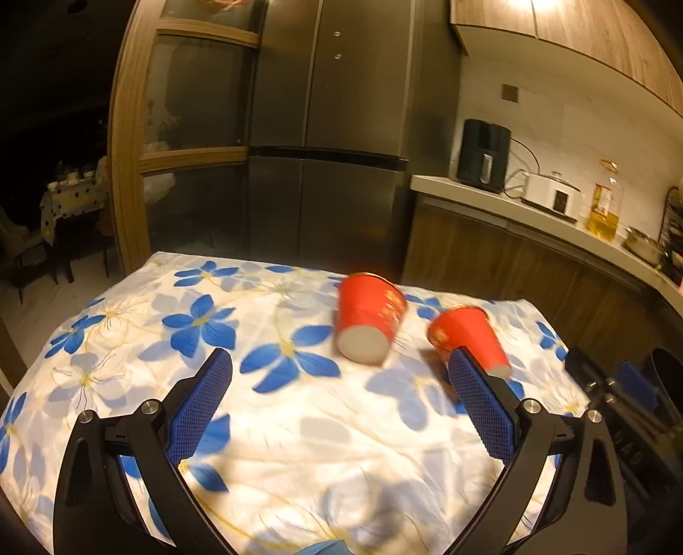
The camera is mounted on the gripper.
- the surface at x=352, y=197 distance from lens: 80.3cm
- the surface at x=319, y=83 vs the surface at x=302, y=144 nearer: the surface at x=319, y=83
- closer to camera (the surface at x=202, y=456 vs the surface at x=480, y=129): the surface at x=202, y=456
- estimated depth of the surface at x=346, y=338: 23.9cm
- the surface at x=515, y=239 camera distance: 67.1cm
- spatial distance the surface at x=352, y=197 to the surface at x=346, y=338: 64.6cm
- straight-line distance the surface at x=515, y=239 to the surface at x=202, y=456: 86.5cm
